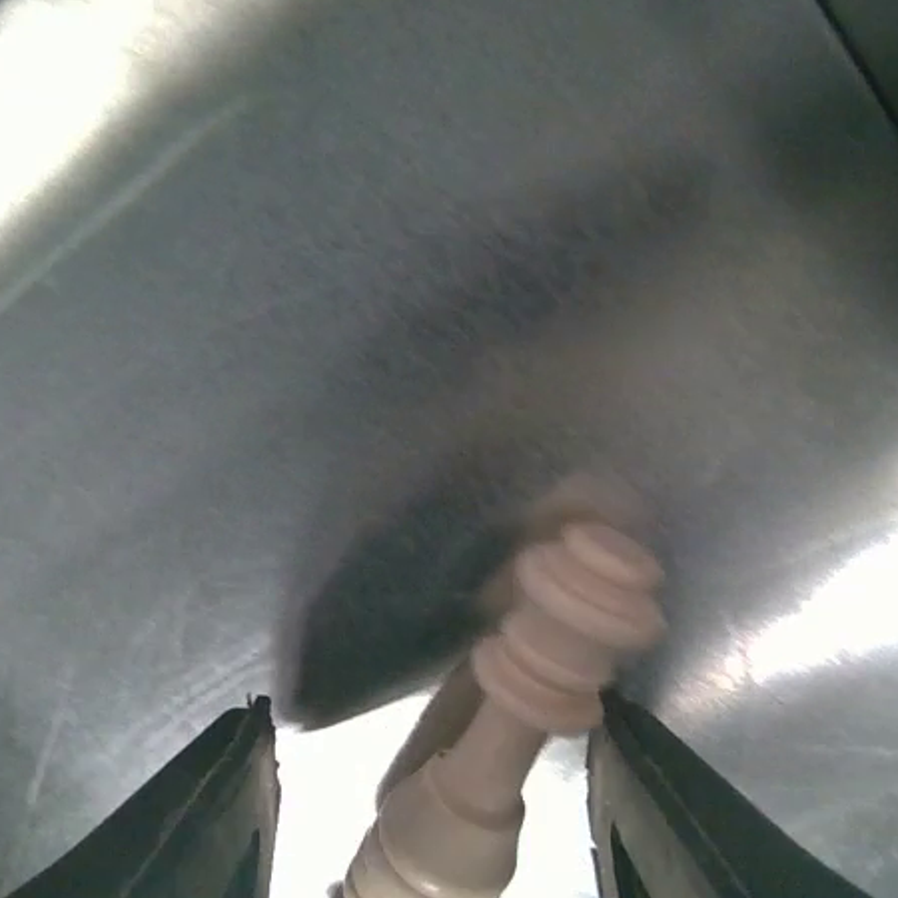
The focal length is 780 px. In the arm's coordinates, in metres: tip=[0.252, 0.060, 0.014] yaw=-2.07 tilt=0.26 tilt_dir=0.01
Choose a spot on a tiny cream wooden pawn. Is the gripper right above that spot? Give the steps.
Tiny cream wooden pawn: at (434, 863)
Where the gripper would land: (433, 747)
Error right in the image ≈ 0.001 m
Error up in the image ≈ -0.006 m
Image right, in the arm's axes = (cos(yaw), sin(yaw)) = (cos(-2.07), sin(-2.07)) = (-0.479, -0.878)
Image up, in the arm's axes = (-sin(yaw), cos(yaw)) = (0.878, -0.479)
Move = error right * image right + error up * image up = 0.001 * (-0.479, -0.878) + (-0.006) * (0.878, -0.479) = (-0.006, 0.002) m
Goal = tip + move = (0.252, 0.060) + (-0.006, 0.002) = (0.246, 0.062) m
Distance to move = sqrt((-0.006)^2 + 0.002^2) = 0.006 m
Lined up (within 0.02 m)? 0.006 < 0.02, so yes
